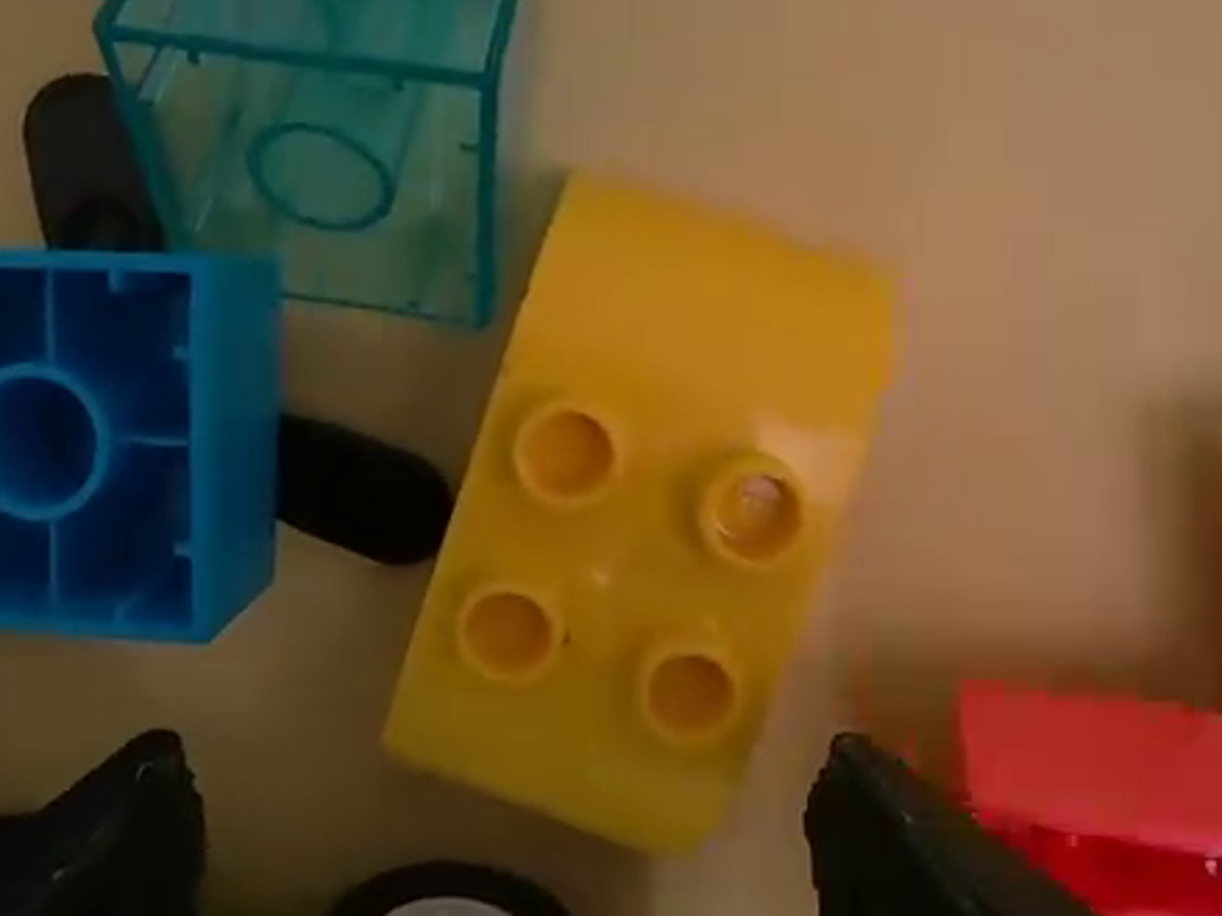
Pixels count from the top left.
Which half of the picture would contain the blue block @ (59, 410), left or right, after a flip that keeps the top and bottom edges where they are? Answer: right
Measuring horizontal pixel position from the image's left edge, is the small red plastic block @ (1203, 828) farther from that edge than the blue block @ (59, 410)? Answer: yes
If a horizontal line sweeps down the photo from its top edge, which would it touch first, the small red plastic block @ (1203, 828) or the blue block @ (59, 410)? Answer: the blue block
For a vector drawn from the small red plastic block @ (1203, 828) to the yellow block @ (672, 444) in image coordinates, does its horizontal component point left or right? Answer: left
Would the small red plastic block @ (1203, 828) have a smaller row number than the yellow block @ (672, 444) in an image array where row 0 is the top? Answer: no
